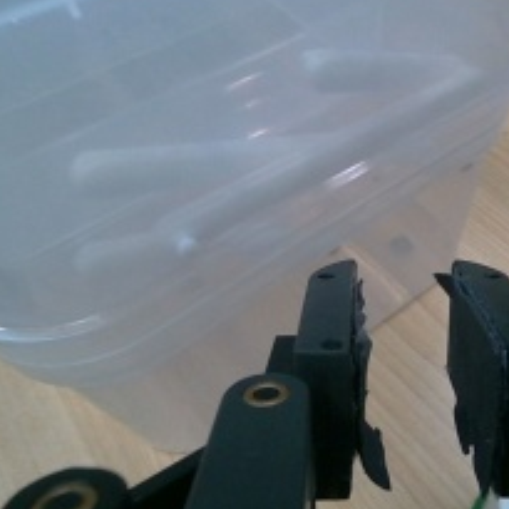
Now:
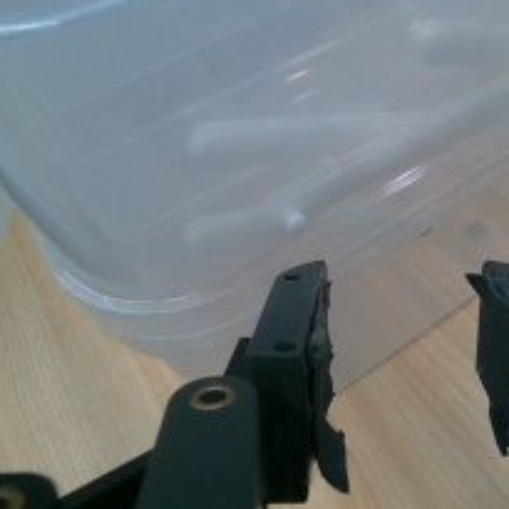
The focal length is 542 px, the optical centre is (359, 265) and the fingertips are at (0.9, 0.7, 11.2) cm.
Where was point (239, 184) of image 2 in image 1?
[127, 211]
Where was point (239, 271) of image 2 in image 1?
[135, 295]
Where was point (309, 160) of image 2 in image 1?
[200, 186]
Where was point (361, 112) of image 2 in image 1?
[253, 138]
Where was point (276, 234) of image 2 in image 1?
[171, 258]
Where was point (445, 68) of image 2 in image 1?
[339, 94]
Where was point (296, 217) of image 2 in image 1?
[186, 241]
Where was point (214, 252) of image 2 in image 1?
[108, 276]
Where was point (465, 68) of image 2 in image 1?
[360, 94]
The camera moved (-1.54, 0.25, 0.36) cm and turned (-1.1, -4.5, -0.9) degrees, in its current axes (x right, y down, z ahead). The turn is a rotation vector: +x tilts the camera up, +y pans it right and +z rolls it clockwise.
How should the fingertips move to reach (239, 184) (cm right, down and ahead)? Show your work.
Match in image 1: (127, 211)
Lens distortion: small
Corrected for the turn = (127, 211) rotated by (1.1, 4.5, 0.9) degrees = (176, 199)
Disparity in x = 176 - 239 = -63 px
Pixels from centre = 176 - 359 = -183 px
Depth = (focal length * move right - pixels from centre * move ahead) / disparity = (542 * (-1.54) - (-183) * 0.36) / (-63) = (-834.68 - (-65.88)) / (-63) = -768.8 / (-63) = 12.2 cm
Right of the camera = (x - centre x) * depth / focal length = (239 - 359) * 12.2 / 542 = -2.7 cm
Down from the camera = (y - centre y) * depth / focal length = (184 - 265) * 12.2 / 542 = -1.8 cm
Offset = (right, down, depth) - fingertips = (-2.7, -1.8, 12.2) - (0.9, 0.7, 11.2) = (-3.6, -2.5, 1.0) cm
Between the fingers? no
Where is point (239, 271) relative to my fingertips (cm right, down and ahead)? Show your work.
Match in image 1: (135, 295)
Lens distortion: small
Corrected for the turn = (135, 295) rotated by (1.1, 4.5, 0.9) degrees = (183, 281)
Disparity in x = 183 - 239 = -56 px
Pixels from centre = 183 - 359 = -176 px
Depth = (focal length * move right - pixels from centre * move ahead) / disparity = (542 * (-1.54) - (-176) * 0.36) / (-56) = (-834.68 - (-63.36)) / (-56) = -771.32 / (-56) = 13.8 cm
Right of the camera = (x - centre x) * depth / focal length = (239 - 359) * 13.8 / 542 = -3.1 cm
Down from the camera = (y - centre y) * depth / focal length = (271 - 265) * 13.8 / 542 = 0.2 cm
Offset = (right, down, depth) - fingertips = (-3.1, 0.2, 13.8) - (0.9, 0.7, 11.2) = (-4.0, -0.5, 2.6) cm
Between the fingers? no
